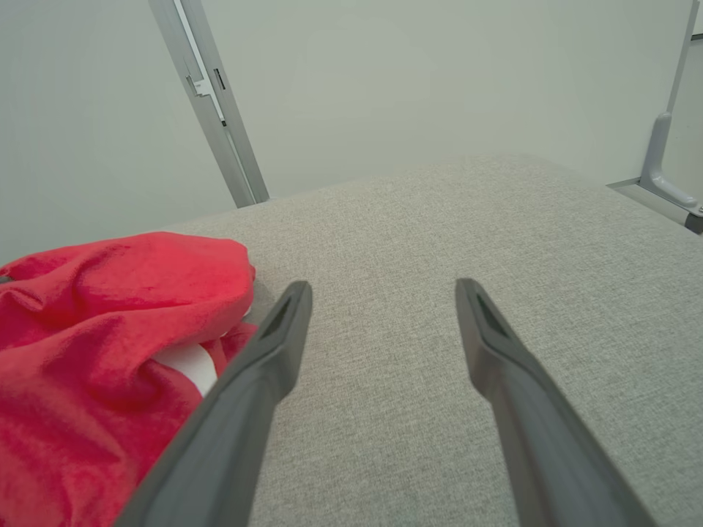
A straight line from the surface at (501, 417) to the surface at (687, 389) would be 0.183 m long.
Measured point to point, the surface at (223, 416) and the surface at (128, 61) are 0.751 m apart.
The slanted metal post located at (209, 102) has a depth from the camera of 0.672 m.
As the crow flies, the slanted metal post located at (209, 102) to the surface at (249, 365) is 0.714 m.
